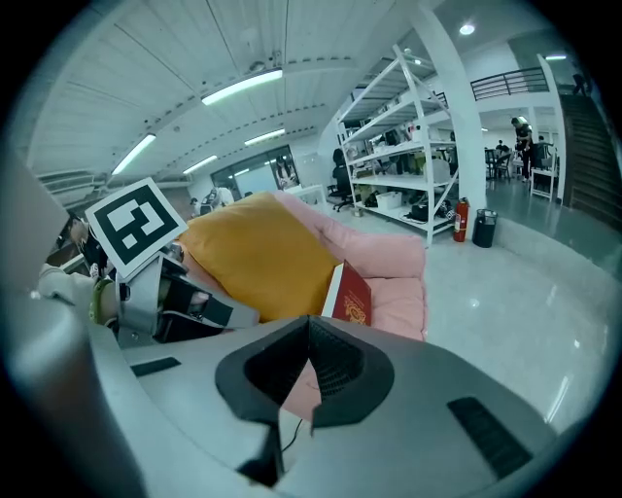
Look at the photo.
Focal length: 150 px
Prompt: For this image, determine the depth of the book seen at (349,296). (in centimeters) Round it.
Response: 39 cm.

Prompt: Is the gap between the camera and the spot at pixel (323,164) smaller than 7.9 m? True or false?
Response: True.

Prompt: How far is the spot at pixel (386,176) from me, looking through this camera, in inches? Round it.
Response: 88 in.

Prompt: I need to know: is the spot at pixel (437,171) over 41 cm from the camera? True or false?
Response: True.

